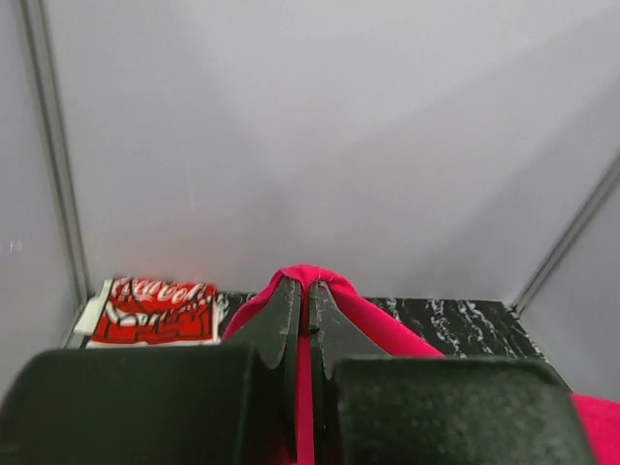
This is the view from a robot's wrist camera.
Prompt: Which sits closer to the camera, pixel 493,265 or pixel 203,293, in this frame?
[A] pixel 203,293
[B] pixel 493,265
Response: A

Prompt: Distance from pixel 203,293 to pixel 493,265?
[A] 417 mm
[B] 777 mm
Response: B

Prompt: Farther one, pixel 84,128 or pixel 369,175?
[A] pixel 84,128
[B] pixel 369,175
Response: B

